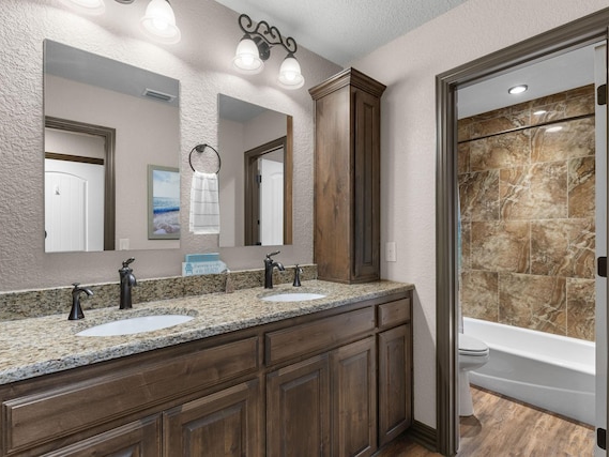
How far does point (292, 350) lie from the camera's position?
53.3 inches

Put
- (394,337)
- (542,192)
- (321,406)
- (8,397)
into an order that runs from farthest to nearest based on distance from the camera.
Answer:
(542,192), (394,337), (321,406), (8,397)

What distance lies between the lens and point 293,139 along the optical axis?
2186mm

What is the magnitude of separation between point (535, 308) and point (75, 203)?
360 centimetres

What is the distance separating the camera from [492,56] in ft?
5.74

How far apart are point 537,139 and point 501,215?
74cm

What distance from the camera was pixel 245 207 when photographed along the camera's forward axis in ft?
6.34

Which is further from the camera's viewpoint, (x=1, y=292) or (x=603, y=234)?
(x=603, y=234)

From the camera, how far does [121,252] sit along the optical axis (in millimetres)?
1484

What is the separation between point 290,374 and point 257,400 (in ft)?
0.57

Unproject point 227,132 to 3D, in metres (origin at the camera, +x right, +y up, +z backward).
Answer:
(-0.44, 0.55, -1.85)

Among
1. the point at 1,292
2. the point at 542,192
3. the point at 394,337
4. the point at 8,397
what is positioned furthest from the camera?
the point at 542,192

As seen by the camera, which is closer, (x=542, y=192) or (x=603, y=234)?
(x=603, y=234)

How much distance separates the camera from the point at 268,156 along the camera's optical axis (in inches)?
80.8

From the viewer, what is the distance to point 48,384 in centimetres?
79

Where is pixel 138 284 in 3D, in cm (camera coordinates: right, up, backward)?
(-76, -25, -147)

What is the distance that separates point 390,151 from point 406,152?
124mm

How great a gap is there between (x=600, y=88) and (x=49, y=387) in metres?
2.33

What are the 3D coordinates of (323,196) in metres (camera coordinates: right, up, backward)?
(0.13, 0.22, -2.21)

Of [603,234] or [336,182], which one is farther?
[336,182]

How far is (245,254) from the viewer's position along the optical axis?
194 centimetres

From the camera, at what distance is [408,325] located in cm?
203

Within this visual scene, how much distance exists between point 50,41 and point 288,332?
60.6 inches
